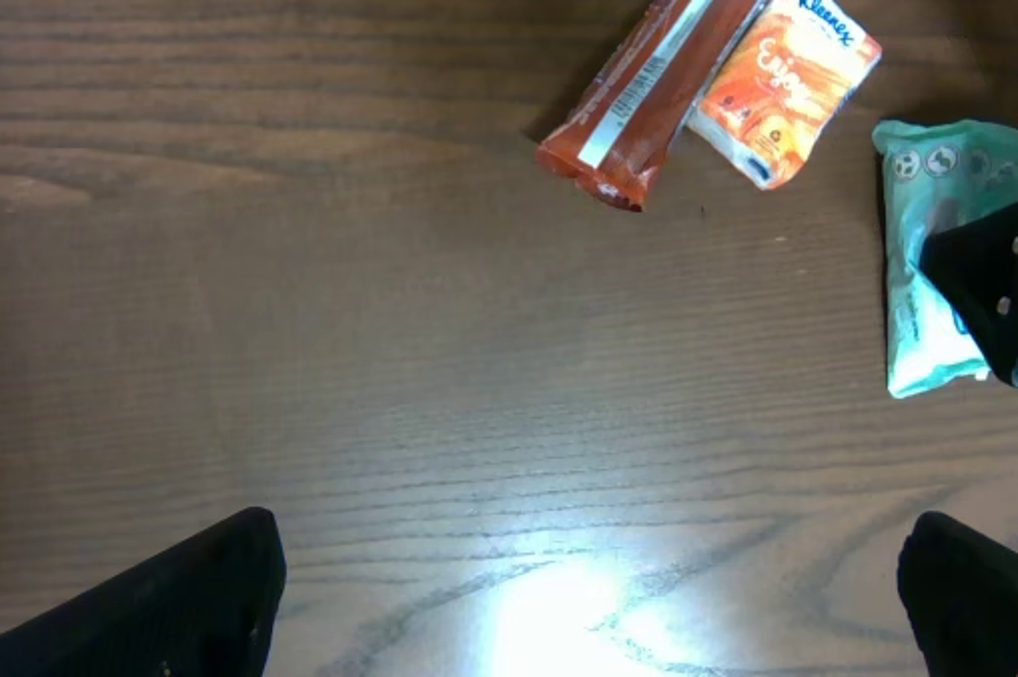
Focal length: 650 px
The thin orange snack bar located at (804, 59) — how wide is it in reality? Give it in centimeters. 4.8 centimeters
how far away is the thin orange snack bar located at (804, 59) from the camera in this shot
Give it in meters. 0.263 meters
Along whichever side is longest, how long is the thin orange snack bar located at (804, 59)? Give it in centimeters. 7.3 centimeters
